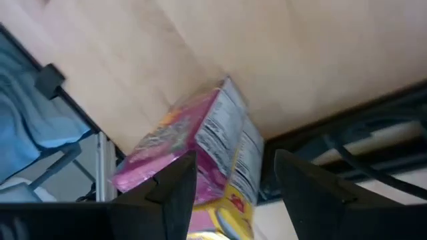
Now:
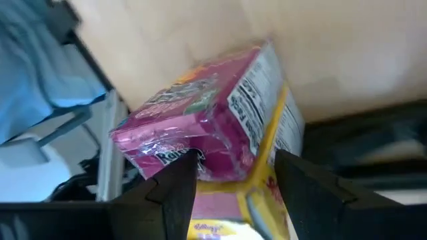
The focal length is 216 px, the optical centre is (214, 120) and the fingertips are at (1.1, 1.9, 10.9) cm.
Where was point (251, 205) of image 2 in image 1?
[220, 218]
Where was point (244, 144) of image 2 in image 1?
[214, 168]
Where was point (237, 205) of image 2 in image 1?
[210, 219]
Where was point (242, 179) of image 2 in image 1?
[211, 198]
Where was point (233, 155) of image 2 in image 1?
[206, 179]
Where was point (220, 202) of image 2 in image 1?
[197, 218]
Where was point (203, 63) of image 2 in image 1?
[176, 106]
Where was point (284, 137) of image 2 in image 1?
[243, 159]
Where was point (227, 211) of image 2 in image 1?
[202, 224]
